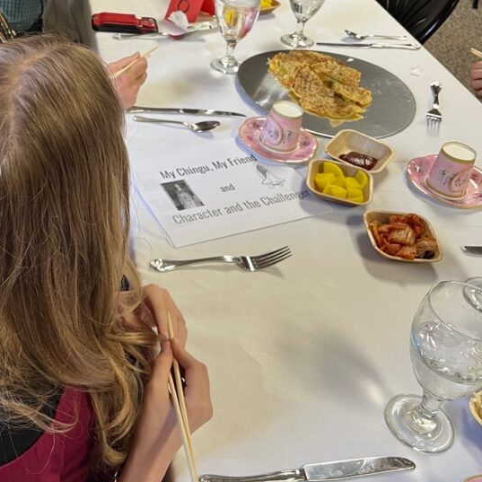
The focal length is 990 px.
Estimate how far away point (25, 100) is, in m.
0.937
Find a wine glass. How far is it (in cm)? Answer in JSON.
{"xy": [236, 17], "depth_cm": 167.7}
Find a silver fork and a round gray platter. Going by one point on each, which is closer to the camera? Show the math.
Silver fork: at (238, 261), depth ≈ 127.0 cm
Round gray platter: at (372, 77), depth ≈ 173.0 cm
Comparison: 127.0 < 173.0
Closer: silver fork
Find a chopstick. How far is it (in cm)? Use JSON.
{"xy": [184, 430], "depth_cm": 100.3}
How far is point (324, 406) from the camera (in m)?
1.087
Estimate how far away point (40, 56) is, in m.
0.984
